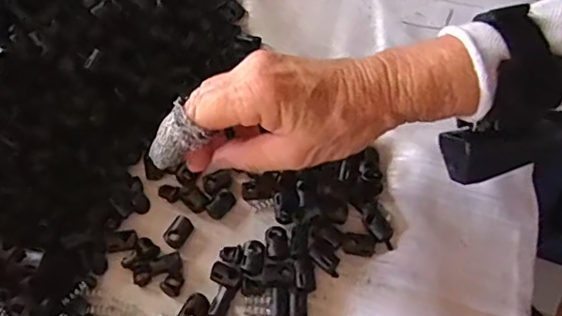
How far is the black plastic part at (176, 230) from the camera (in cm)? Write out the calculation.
Edge pixels: (189, 219), (168, 245)
True size ~ 2.2 cm
Size in pixels = sqrt((189 - 168)**2 + (245 - 219)**2) = 33 px
Focal length ~ 530 px
Distance from the camera = focal length * true size / size in pixels = 530 * 2.2 / 33 = 35.3 cm
